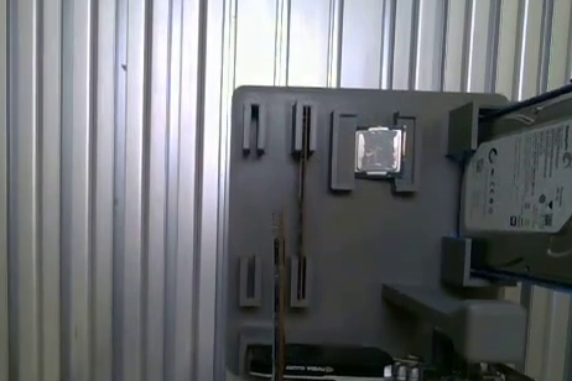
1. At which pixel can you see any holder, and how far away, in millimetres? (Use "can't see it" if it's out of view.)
x=343, y=266, 364 millimetres
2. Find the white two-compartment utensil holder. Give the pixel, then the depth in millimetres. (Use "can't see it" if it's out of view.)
can't see it
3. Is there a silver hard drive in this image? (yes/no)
yes
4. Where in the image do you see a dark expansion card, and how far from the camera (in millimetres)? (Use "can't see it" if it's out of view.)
x=329, y=363, 300 millimetres
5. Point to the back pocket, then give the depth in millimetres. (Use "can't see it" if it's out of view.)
can't see it
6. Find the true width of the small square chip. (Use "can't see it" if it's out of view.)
approximately 34 millimetres
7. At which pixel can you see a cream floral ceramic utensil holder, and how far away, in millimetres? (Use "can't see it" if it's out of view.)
can't see it
